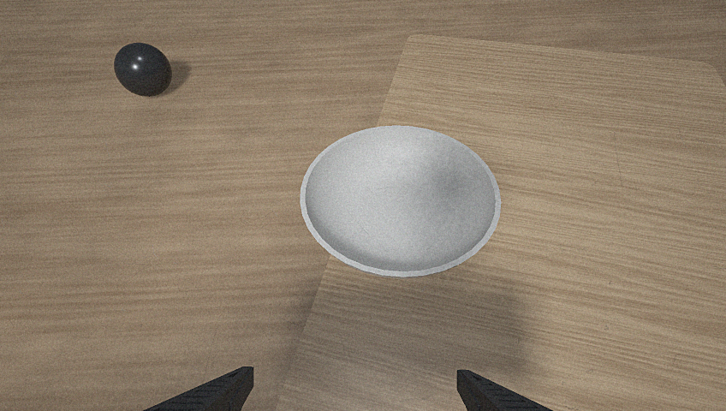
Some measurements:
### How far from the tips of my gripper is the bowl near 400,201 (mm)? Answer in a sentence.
From the fingertips, the distance to the bowl near 400,201 comes to 129 millimetres.

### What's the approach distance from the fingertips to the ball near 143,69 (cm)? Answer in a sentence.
The approach depth from the fingertips to the ball near 143,69 is about 16.9 centimetres.

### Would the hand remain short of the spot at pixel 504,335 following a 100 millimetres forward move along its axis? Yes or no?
no

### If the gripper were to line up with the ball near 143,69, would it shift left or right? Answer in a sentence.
Compared with the jaws, the ball near 143,69 is off to the left.

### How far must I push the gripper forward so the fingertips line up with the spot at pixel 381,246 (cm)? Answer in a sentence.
The spot at pixel 381,246 lies ahead of the gripper tips, along the gripper axis, by 8.6 centimetres.

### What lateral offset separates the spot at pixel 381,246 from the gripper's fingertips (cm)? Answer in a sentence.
The lateral move that lines the hand up with the spot at pixel 381,246 is 1.5 centimetres right.

